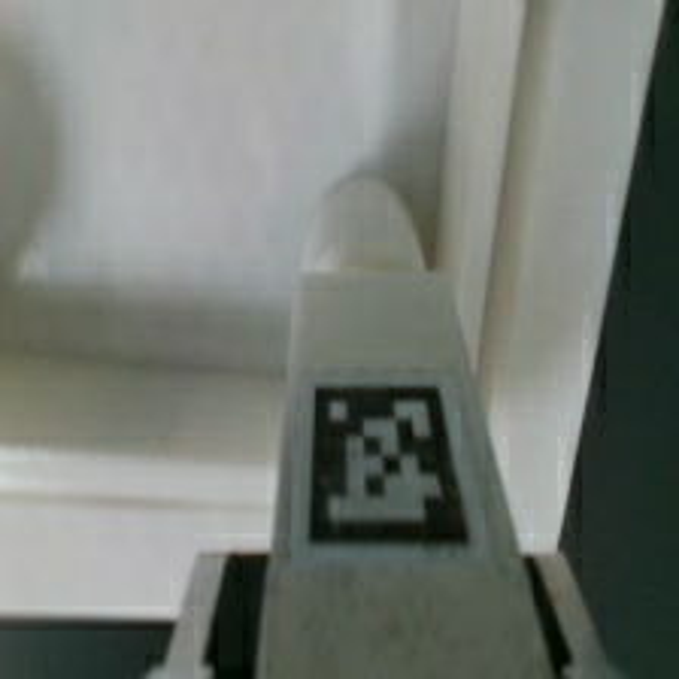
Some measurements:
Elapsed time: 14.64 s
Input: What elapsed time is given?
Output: 14.64 seconds
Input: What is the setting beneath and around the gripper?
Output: It is over the corner of a white, tray-like container with a dark area beyond its edges.
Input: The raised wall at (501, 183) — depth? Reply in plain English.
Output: About 100 millimeters from the camera.
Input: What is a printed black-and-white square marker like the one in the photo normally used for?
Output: It is normally used to help a camera identify and track the position of the thing it is attached to.
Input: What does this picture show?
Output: A pale gripper finger with a black-and-white square-patterned marker on it reaches into the corner of a white tray-like container, with dark areas outside it.
